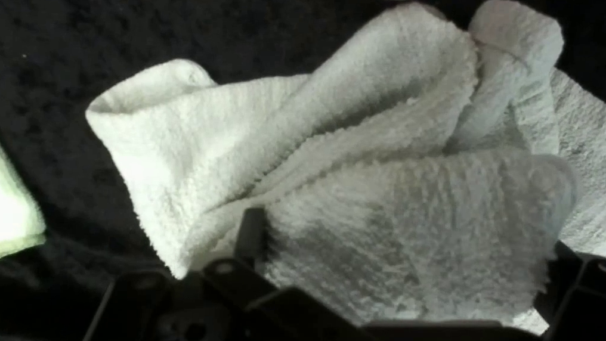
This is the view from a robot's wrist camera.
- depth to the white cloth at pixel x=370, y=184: 5 in.
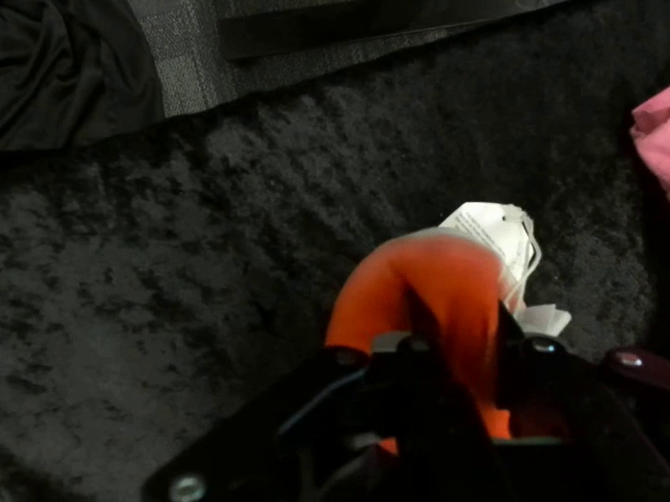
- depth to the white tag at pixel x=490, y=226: 8 in.
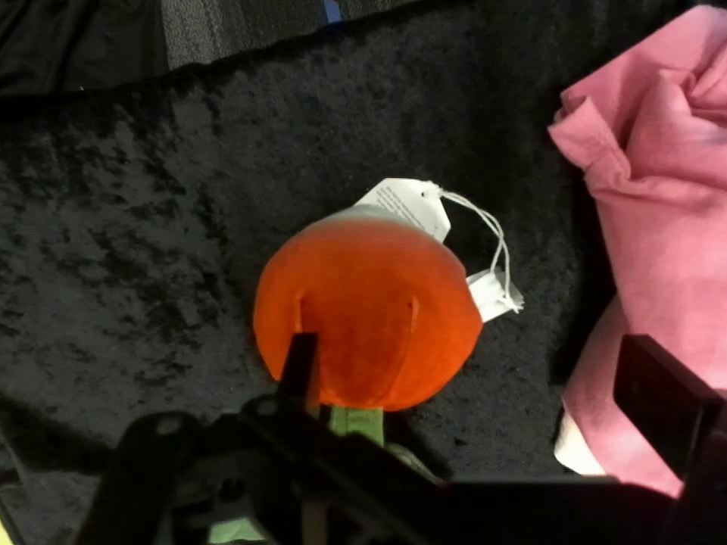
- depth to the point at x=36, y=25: 37 in.
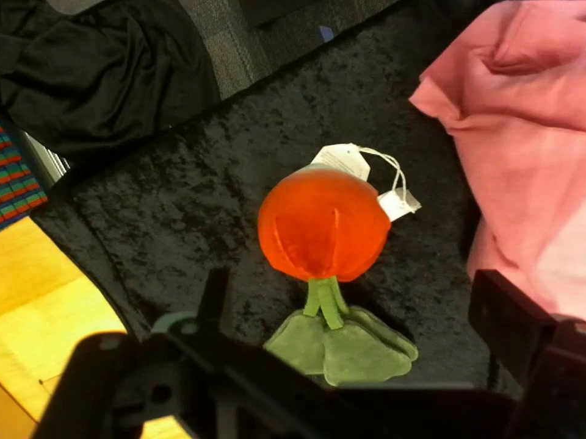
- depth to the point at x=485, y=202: 10 in.
